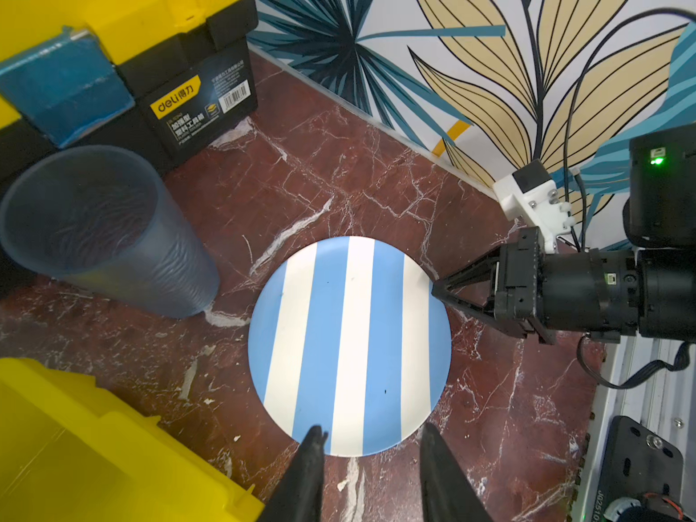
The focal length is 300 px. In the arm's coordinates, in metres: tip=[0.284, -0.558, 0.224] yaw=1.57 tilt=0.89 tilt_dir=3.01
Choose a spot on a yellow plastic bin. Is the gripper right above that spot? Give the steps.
Yellow plastic bin: pixel (58, 460)
Spot straight below the gripper: (335, 418)
Offset right in the picture ~ -0.218 m
Offset up in the picture ~ -0.025 m
Picture right, in the arm's axes = (cos(yaw), sin(yaw)) = (cos(1.57), sin(1.57)) = (0.001, 1.000)
Picture up, in the arm's axes = (-sin(yaw), cos(yaw)) = (-1.000, 0.001)
Move = offset right * picture right + offset up * picture up = -0.218 * (0.001, 1.000) + (-0.025) * (-1.000, 0.001) = (0.025, -0.218) m
Target = tip + move = (0.284, -0.558) + (0.025, -0.218) = (0.309, -0.776) m
Length of the move = sqrt(0.025**2 + (-0.218)**2) = 0.219 m
Lined up (within 0.02 m)? 0.219 >= 0.02, so no
